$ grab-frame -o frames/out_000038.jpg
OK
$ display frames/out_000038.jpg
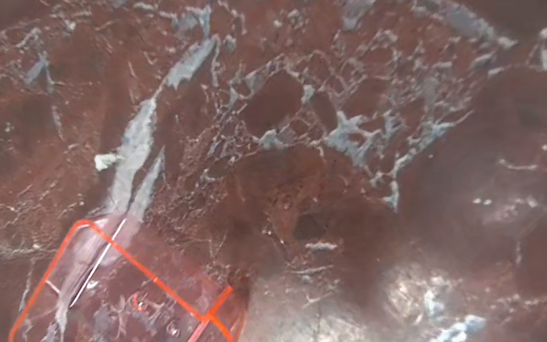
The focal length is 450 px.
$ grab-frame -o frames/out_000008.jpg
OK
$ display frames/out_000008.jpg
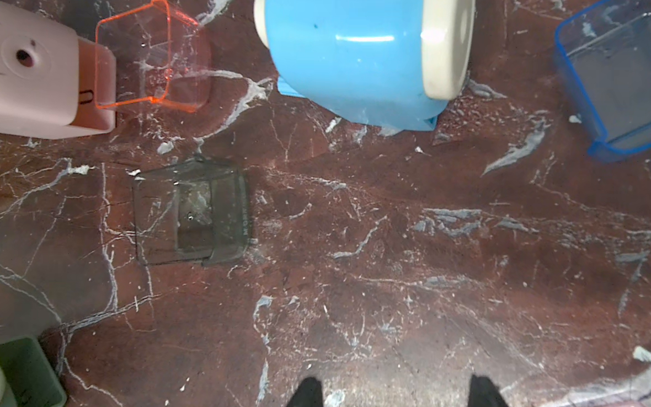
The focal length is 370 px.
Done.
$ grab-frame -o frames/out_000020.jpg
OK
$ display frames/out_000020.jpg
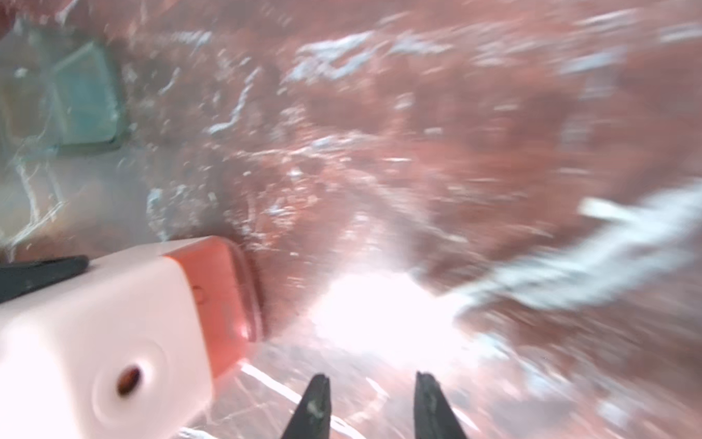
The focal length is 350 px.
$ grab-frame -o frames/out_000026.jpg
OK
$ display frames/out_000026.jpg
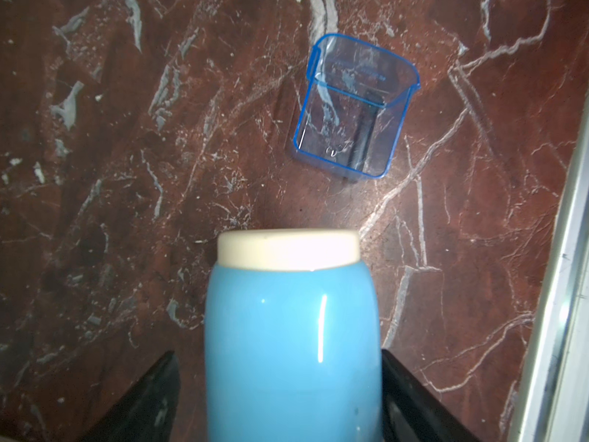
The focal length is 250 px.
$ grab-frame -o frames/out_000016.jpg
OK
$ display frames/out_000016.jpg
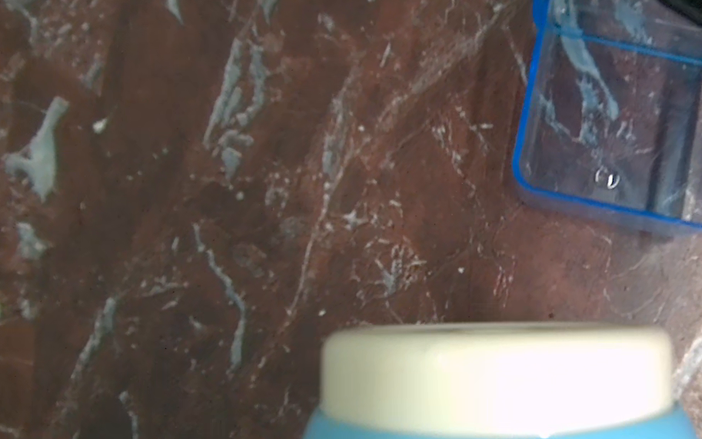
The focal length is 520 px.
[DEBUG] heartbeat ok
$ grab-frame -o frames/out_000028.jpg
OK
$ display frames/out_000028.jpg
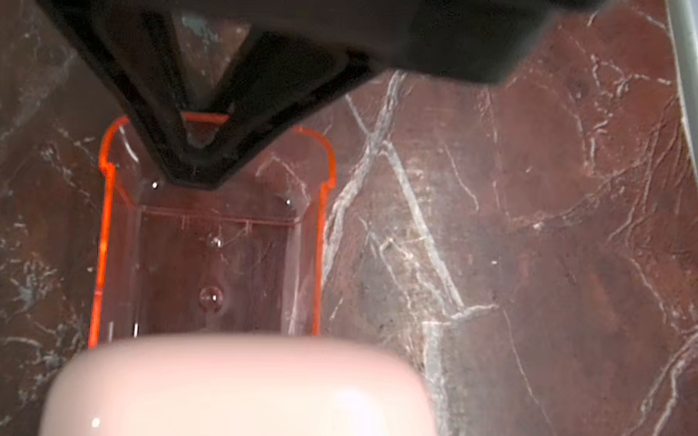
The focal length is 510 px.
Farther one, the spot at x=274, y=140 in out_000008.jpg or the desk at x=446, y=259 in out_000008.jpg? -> the spot at x=274, y=140 in out_000008.jpg
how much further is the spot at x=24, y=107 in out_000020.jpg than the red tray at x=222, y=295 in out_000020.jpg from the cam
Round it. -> 3 inches
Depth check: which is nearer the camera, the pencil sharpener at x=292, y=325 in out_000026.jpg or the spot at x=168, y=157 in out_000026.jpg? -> the pencil sharpener at x=292, y=325 in out_000026.jpg
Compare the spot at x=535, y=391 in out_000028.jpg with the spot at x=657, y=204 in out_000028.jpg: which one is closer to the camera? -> the spot at x=535, y=391 in out_000028.jpg
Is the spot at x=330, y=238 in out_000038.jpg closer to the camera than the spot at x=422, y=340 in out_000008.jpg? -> yep
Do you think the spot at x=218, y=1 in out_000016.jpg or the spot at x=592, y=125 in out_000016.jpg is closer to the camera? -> the spot at x=592, y=125 in out_000016.jpg
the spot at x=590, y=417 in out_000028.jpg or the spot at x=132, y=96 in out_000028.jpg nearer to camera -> the spot at x=132, y=96 in out_000028.jpg
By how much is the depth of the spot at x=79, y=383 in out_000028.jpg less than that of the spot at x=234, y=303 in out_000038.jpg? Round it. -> 4 inches
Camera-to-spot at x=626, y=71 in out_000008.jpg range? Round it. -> 6 inches
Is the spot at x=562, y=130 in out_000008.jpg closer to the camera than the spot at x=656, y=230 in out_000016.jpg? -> nope
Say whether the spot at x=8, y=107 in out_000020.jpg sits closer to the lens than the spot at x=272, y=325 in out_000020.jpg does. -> nope
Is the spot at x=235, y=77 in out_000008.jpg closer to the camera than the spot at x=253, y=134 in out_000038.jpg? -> nope
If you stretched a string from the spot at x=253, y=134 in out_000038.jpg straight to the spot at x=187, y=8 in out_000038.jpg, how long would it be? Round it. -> 2 inches
